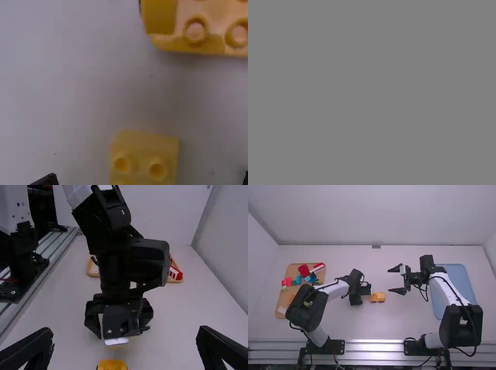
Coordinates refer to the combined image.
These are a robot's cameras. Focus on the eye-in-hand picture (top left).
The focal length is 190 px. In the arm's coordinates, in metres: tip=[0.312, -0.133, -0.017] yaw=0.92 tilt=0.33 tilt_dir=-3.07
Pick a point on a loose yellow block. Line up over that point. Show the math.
Loose yellow block: pixel (145, 183)
Spot straight below the gripper: (152, 183)
Gap right in the image ≈ -0.002 m
Gap up in the image ≈ 0.003 m
Image right, in the arm's axes = (cos(yaw), sin(yaw)) = (cos(0.92), sin(0.92)) = (0.606, 0.796)
Image up, in the arm's axes = (-sin(yaw), cos(yaw)) = (-0.796, 0.606)
Move = gap right · image right + gap up · image up = -0.002 · (0.606, 0.796) + 0.003 · (-0.796, 0.606) = (-0.004, 0.000) m
New position = tip + move = (0.312, -0.133) + (-0.004, 0.000) = (0.308, -0.133) m
Distance to move = √((-0.004)² + 0.000²) = 0.004 m
Lined up to begin with (within 0.02 m)? 0.004 < 0.02, so yes
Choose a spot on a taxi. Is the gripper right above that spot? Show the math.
Taxi: pixel (216, 44)
Spot straight below the gripper: (152, 183)
Gap right in the image ≈ 0.025 m
Gap up in the image ≈ 0.064 m
Image right, in the arm's axes = (cos(yaw), sin(yaw)) = (cos(0.92), sin(0.92)) = (0.606, 0.796)
Image up, in the arm's axes = (-sin(yaw), cos(yaw)) = (-0.796, 0.606)
Move = gap right · image right + gap up · image up = 0.025 · (0.606, 0.796) + 0.064 · (-0.796, 0.606) = (-0.036, 0.059) m
New position = tip + move = (0.312, -0.133) + (-0.036, 0.059) = (0.276, -0.074) m
Distance to move = √((-0.036)² + 0.059²) = 0.069 m
Lined up (within 0.02 m)? 0.069 ≥ 0.02, so no
